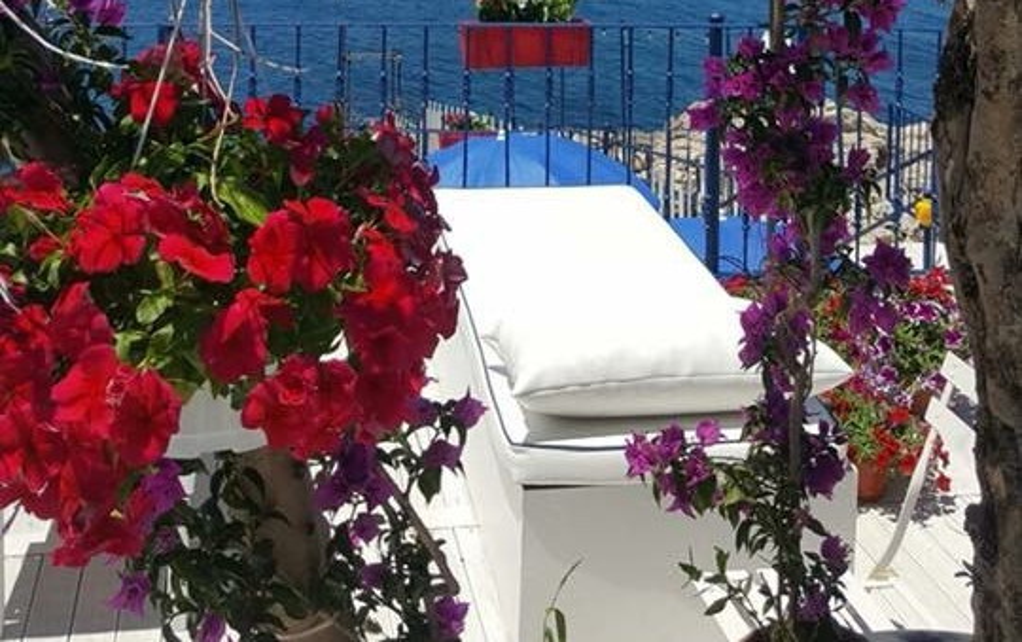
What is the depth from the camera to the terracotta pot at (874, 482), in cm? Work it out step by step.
Opposite edges: (872, 461), (872, 503)
Actual size across the view ≈ 10.4 cm
Size in the image = 503 − 461 = 42 px
Focal length ≈ 1470 px
Distance = focal length × actual size / size in the image = 1470 × 10.4 / 42 = 364.0 cm
